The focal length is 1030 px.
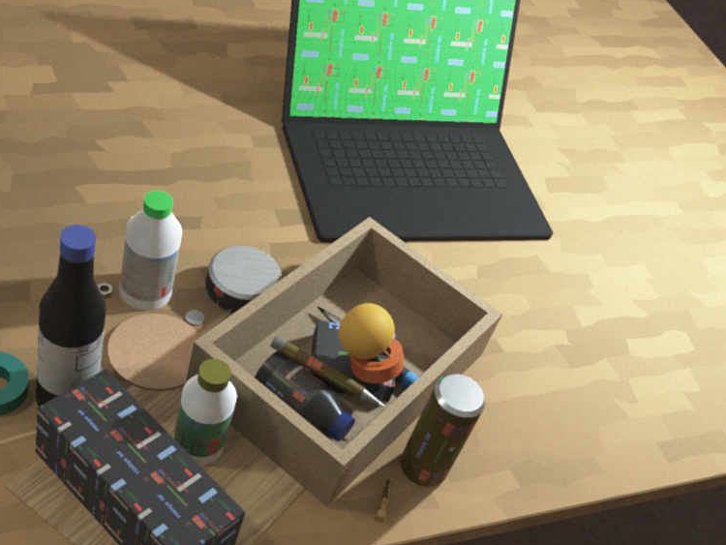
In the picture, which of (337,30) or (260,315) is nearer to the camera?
(260,315)

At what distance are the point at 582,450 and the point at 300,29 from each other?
66.6 cm

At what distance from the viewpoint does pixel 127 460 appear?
929 millimetres

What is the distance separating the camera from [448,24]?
1.461m

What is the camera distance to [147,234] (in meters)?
1.081

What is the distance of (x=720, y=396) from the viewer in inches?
50.66

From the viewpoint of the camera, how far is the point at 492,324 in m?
1.166

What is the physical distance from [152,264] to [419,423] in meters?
0.332

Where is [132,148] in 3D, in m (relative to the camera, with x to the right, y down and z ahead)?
(-0.300, -0.161, 1.334)

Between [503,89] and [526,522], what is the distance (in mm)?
691

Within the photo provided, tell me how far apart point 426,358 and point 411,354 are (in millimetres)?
18

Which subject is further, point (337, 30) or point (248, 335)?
point (337, 30)

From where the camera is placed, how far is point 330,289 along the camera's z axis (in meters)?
1.239

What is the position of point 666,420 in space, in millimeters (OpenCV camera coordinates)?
(365, 178, 1235)

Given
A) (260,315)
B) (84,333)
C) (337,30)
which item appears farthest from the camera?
(337,30)

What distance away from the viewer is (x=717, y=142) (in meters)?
1.701

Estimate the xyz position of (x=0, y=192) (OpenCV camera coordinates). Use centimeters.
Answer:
(-43.1, -9.6, 122.3)

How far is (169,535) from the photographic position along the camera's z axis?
888 millimetres

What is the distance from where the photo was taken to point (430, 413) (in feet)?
3.324

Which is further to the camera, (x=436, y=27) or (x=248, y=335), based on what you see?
(x=436, y=27)

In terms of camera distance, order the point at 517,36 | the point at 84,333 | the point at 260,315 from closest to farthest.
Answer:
1. the point at 84,333
2. the point at 260,315
3. the point at 517,36

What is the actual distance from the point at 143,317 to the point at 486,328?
38.3 centimetres

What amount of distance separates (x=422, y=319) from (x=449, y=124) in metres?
0.395
